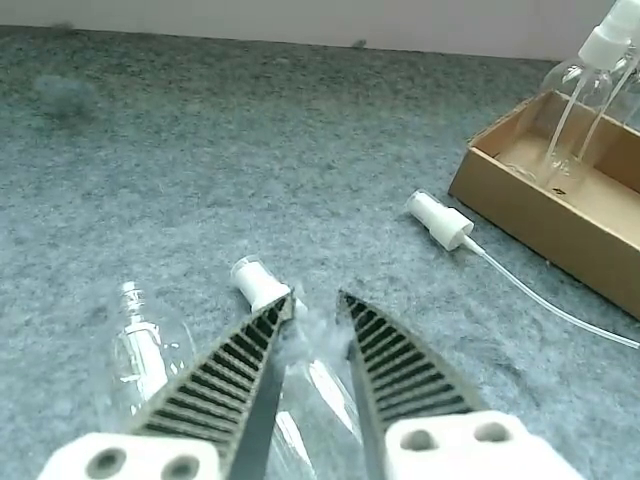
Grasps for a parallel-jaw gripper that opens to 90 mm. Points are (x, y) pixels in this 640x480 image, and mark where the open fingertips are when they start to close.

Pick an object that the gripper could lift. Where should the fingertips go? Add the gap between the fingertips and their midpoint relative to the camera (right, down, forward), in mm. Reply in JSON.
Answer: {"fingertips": [[421, 262], [467, 215]], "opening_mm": 63, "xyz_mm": [80, -1, 286]}

